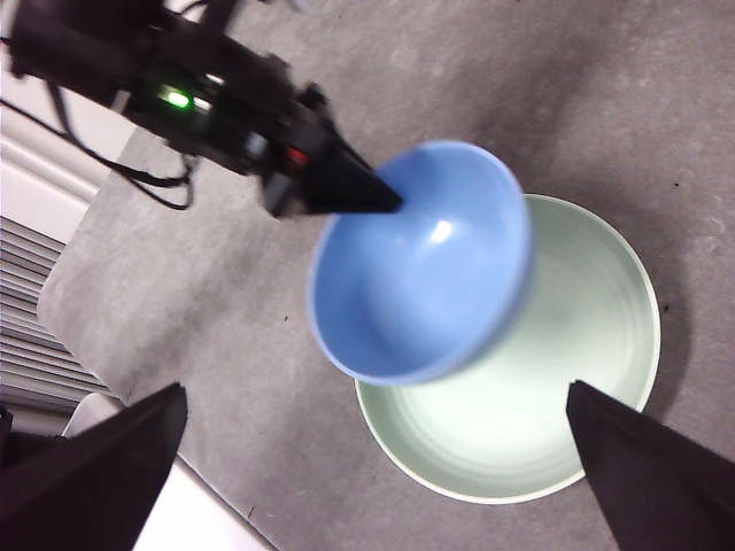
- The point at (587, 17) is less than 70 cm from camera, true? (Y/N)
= Y
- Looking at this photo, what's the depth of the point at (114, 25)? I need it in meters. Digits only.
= 0.241
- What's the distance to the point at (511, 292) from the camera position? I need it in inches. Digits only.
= 9.9
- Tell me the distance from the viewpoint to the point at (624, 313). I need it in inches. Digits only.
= 12.2
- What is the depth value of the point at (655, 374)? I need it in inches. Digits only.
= 10.5
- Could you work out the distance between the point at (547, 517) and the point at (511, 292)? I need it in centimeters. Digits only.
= 14.0
